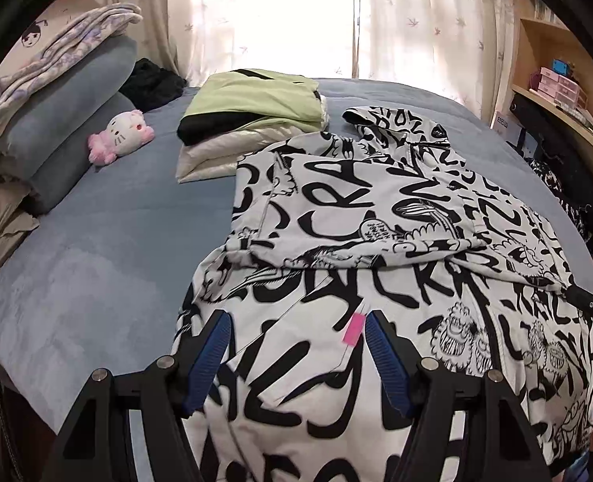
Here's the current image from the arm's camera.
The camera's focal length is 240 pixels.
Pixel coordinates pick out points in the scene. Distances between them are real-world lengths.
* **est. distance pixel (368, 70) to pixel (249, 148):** 1104mm
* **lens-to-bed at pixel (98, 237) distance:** 341mm
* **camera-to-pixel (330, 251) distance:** 281mm
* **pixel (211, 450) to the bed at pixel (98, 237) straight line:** 406mm
